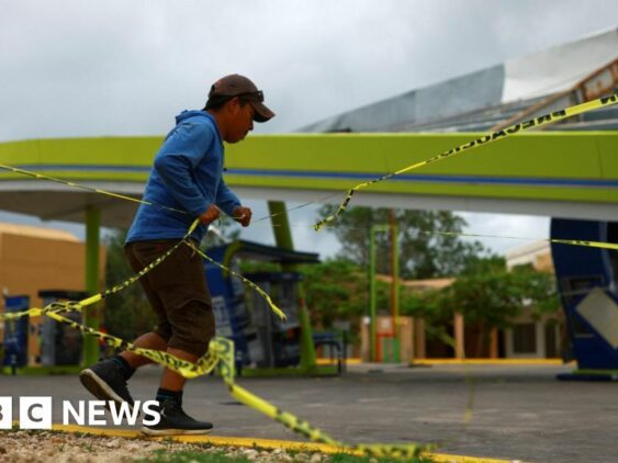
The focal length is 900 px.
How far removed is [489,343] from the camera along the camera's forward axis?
131 ft

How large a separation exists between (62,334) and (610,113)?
40.7 feet

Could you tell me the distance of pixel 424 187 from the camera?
44.3 feet

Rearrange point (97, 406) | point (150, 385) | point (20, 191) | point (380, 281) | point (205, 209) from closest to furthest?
point (205, 209)
point (97, 406)
point (150, 385)
point (20, 191)
point (380, 281)

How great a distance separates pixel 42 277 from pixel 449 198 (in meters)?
25.9

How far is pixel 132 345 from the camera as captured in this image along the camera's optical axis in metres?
4.21

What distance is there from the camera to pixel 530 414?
714 centimetres

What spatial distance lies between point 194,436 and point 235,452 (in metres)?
0.75

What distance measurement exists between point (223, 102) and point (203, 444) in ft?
5.57

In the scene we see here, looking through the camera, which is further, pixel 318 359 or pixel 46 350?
pixel 318 359

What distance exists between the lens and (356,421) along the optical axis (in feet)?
20.9

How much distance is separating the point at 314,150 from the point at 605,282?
495 centimetres

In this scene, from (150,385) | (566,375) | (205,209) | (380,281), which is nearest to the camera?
(205,209)

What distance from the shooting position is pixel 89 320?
64.4 feet

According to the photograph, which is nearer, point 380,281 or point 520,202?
point 520,202

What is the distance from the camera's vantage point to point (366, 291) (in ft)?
138

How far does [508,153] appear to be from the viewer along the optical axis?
12921 millimetres

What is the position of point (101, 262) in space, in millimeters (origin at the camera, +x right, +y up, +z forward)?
(-8866, -1337, 38622)

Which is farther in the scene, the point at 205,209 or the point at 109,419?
the point at 109,419

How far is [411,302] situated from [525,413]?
109ft

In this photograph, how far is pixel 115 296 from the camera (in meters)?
38.7

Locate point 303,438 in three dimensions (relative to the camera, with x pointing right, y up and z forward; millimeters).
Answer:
(-29, -1106, 4799)

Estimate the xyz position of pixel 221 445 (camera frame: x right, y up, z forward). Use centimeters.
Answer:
(-41, -100, 419)
